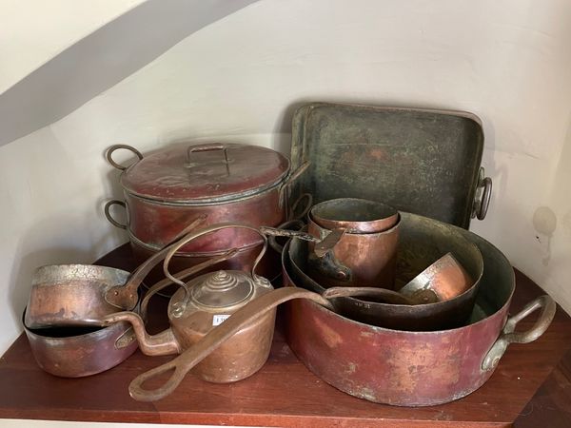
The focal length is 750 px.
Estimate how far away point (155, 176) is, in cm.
146.1
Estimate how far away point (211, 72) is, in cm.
163.0
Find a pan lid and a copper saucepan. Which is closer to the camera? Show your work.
Pan lid: at (205, 172), depth ≈ 147.1 cm
Copper saucepan: at (85, 290), depth ≈ 131.9 cm
Depths: 131.9 < 147.1
Closer: copper saucepan
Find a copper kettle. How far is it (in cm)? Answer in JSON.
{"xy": [208, 315], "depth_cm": 127.9}
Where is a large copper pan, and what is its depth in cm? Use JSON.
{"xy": [409, 350], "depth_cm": 121.5}
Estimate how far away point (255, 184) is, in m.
1.42
